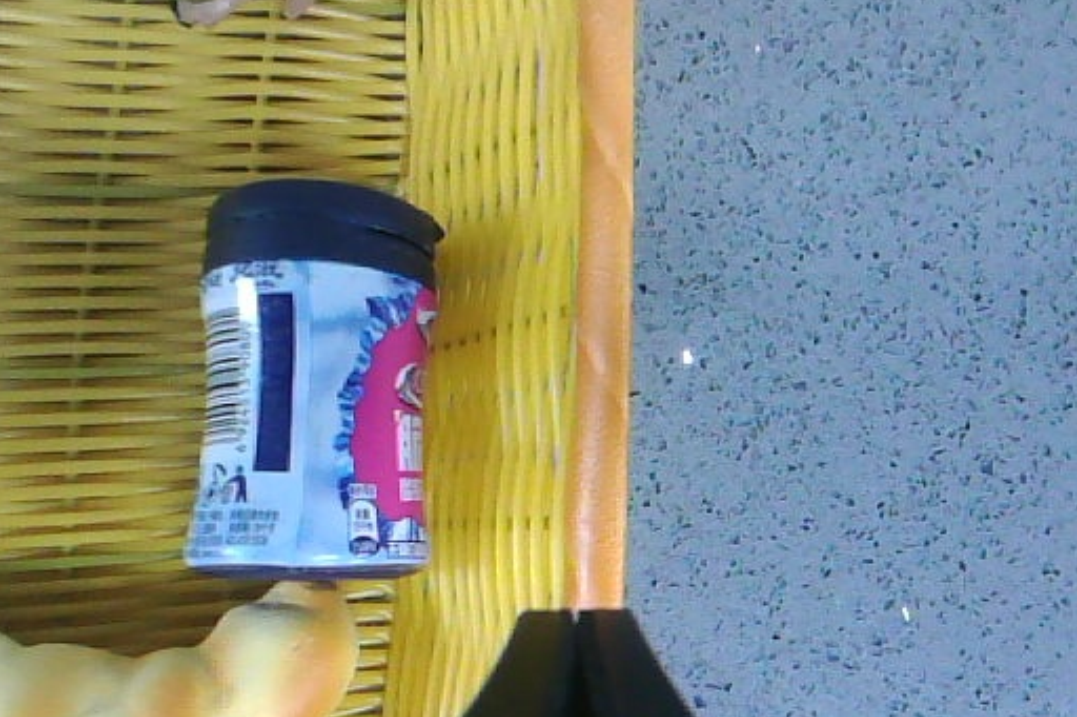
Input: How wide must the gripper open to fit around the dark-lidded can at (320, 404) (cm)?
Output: Approx. 4.3 centimeters.
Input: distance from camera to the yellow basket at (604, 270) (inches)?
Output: Approx. 8.2 inches.
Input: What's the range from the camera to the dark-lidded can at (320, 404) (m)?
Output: Approx. 0.204 meters.
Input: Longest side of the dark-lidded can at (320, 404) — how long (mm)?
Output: Approx. 79 millimeters.
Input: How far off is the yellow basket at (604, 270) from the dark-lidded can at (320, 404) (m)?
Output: Approx. 0.062 meters.
